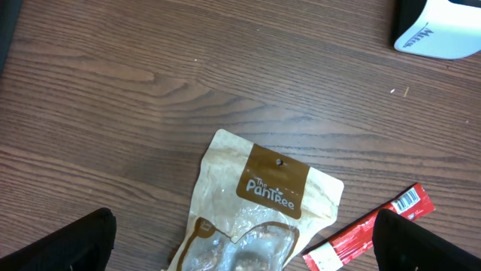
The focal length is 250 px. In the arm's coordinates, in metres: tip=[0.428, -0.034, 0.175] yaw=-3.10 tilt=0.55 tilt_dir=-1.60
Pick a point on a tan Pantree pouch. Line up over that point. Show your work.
Tan Pantree pouch: pixel (262, 196)
Going straight down, the gripper lands at: (233, 182)
Offset right in the image ≈ 0.029 m
Offset up in the image ≈ -0.013 m
Image right, in the arm's axes = (cos(yaw), sin(yaw)) = (cos(-3.10), sin(-3.10)) = (-0.999, -0.042)
Image up, in the arm's axes = (-sin(yaw), cos(yaw)) = (0.042, -0.999)
Move = offset right * image right + offset up * image up = 0.029 * (-0.999, -0.042) + (-0.013) * (0.042, -0.999) = (-0.030, 0.012) m
Goal = tip + move = (0.428, -0.034) + (-0.030, 0.012) = (0.398, -0.022) m
Distance to move = sqrt((-0.030)^2 + 0.012^2) = 0.032 m
Lined up to begin with (within 0.02 m)? 0.032 >= 0.02, so no
